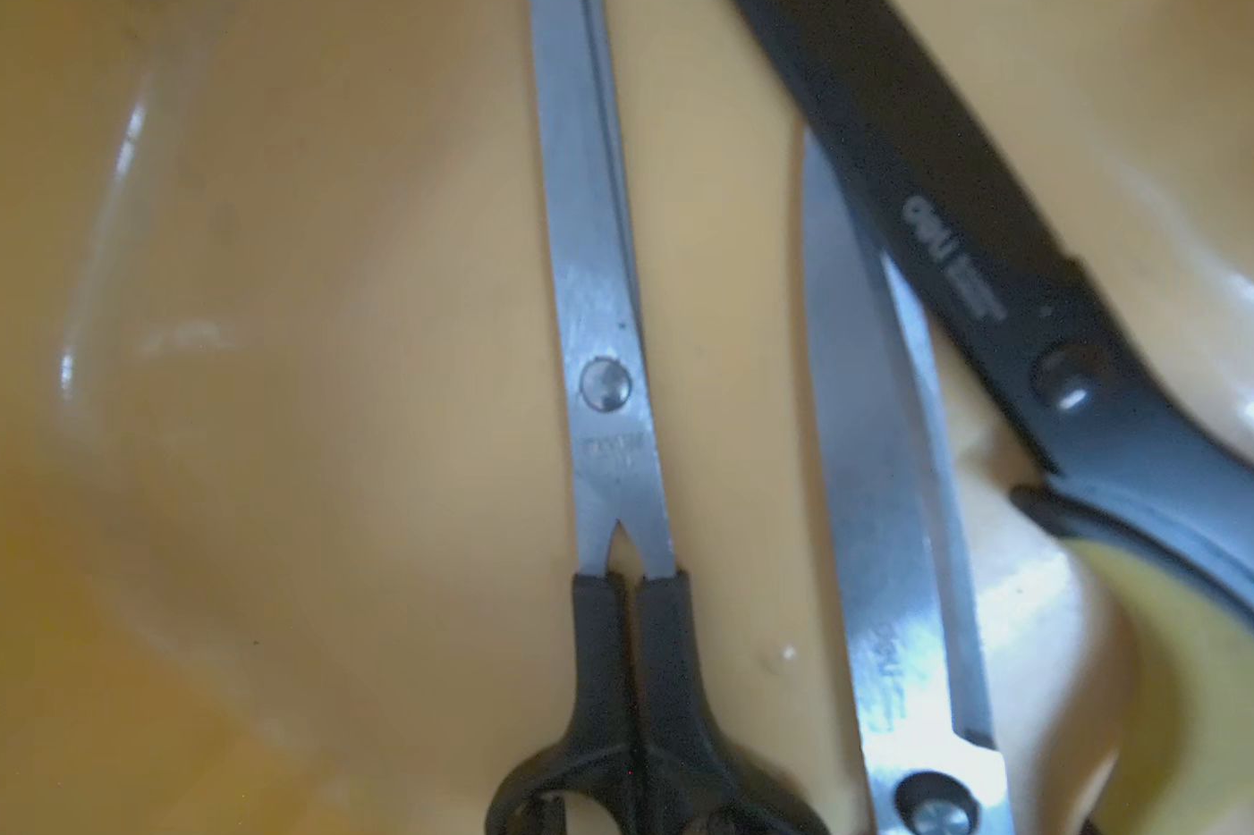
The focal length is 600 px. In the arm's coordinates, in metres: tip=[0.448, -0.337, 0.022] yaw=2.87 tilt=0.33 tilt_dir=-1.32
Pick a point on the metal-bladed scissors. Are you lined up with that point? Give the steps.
Metal-bladed scissors: pixel (1233, 561)
Spot straight below the gripper: (650, 804)
Error right in the image ≈ 0.067 m
Error up in the image ≈ 0.045 m
Image right, in the arm's axes = (cos(yaw), sin(yaw)) = (cos(2.87), sin(2.87)) = (-0.963, 0.268)
Image up, in the arm's axes = (-sin(yaw), cos(yaw)) = (-0.268, -0.963)
Move = error right * image right + error up * image up = 0.067 * (-0.963, 0.268) + 0.045 * (-0.268, -0.963) = (-0.077, -0.025) m
Target = tip + move = (0.448, -0.337) + (-0.077, -0.025) = (0.371, -0.362) m
Distance to move = sqrt((-0.077)^2 + (-0.025)^2) = 0.081 m
Lined up (within 0.02 m)? 0.081 >= 0.02, so no
